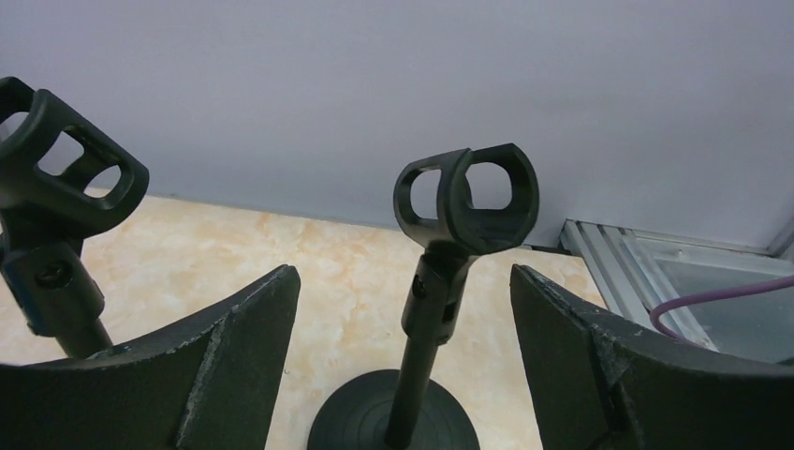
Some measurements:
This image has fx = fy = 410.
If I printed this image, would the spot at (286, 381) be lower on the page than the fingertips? Yes.
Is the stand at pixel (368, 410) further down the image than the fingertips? Yes.
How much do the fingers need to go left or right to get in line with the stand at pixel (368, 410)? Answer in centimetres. Close to 2.3 centimetres left.
